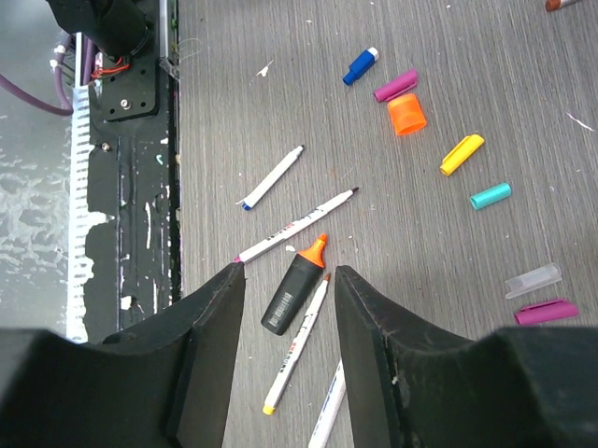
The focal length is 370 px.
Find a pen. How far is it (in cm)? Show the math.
Pixel: (277, 389)
Edges: (266, 414), (329, 277)
Apparent span = sqrt((329 - 266)**2 + (414 - 277)**2) = 151 px
True span ~ 13.3 cm
Depth = focal length * true span / apparent span = 370 * 13.3 / 151 = 32.6 cm
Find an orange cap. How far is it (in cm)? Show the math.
Pixel: (407, 119)
Edges: (399, 97), (413, 132)
Apparent span = sqrt((413 - 399)**2 + (132 - 97)**2) = 38 px
True span ~ 3.3 cm
Depth = focal length * true span / apparent span = 370 * 3.3 / 38 = 32.1 cm
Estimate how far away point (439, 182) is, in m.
0.325
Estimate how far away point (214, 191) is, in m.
0.376
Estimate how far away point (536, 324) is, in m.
0.285
